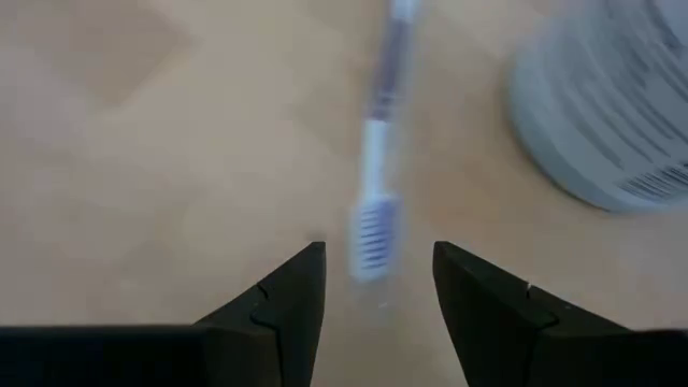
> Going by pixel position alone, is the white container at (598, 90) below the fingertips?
no
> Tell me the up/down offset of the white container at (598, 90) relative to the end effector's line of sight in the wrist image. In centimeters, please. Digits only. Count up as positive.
4.8
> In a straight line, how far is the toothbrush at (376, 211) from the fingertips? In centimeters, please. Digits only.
4.0
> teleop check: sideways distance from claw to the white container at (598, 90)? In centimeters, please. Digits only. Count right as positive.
7.9
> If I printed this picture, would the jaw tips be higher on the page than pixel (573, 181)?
no
